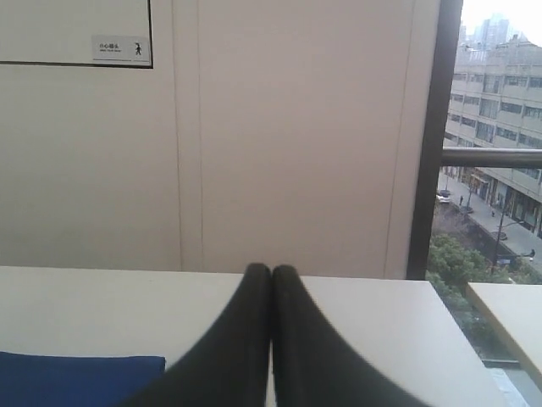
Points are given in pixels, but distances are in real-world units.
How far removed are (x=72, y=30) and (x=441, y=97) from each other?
76.7 centimetres

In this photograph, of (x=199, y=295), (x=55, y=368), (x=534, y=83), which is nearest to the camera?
(x=55, y=368)

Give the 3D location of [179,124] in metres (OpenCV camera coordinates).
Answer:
(-0.189, -0.131, 0.880)

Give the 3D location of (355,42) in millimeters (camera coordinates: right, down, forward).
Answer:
(171, -287, 841)

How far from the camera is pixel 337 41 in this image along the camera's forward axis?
0.839 metres

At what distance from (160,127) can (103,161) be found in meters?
0.147

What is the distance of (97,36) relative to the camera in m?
0.843

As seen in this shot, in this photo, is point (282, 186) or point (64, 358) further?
point (282, 186)

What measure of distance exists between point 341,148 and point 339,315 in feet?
1.201

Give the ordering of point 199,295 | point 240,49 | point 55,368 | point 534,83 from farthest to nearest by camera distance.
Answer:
point 534,83, point 240,49, point 199,295, point 55,368

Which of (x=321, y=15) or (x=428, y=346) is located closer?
(x=428, y=346)

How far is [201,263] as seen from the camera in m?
0.967

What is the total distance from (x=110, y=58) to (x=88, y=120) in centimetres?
13.9

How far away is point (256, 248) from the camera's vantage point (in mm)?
961

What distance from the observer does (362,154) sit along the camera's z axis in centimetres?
90.0

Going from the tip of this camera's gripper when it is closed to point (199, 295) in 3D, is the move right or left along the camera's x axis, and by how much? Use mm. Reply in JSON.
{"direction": "left", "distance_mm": 121}

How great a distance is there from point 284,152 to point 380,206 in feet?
0.814

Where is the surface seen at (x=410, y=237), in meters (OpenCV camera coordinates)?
(0.320, 0.117, 0.953)

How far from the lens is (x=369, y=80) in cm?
86.3

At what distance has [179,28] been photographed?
0.829m

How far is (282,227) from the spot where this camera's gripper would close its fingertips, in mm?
826

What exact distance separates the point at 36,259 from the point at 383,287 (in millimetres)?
773

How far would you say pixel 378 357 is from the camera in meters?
0.575

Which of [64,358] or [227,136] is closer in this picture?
[64,358]

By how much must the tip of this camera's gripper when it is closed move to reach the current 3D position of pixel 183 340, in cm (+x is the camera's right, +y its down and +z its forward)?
(-12.4, 19.0, 48.6)

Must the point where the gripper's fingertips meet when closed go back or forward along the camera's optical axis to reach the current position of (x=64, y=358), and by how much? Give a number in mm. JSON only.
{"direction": "forward", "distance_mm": 435}

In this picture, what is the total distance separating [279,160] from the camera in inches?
35.40
